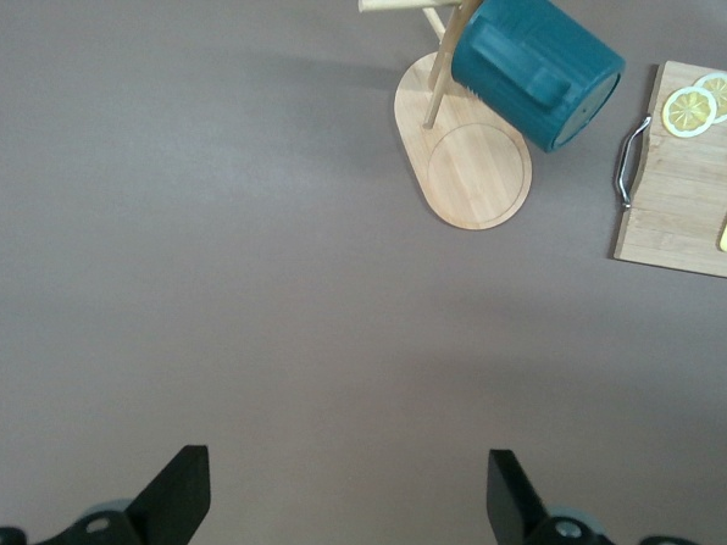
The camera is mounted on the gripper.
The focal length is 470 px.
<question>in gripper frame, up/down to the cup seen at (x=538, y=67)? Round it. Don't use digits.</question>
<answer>twenty centimetres up</answer>
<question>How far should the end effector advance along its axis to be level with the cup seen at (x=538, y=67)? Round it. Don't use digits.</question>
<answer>sixteen centimetres</answer>
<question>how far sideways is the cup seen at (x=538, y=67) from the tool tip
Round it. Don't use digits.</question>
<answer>eleven centimetres to the right</answer>
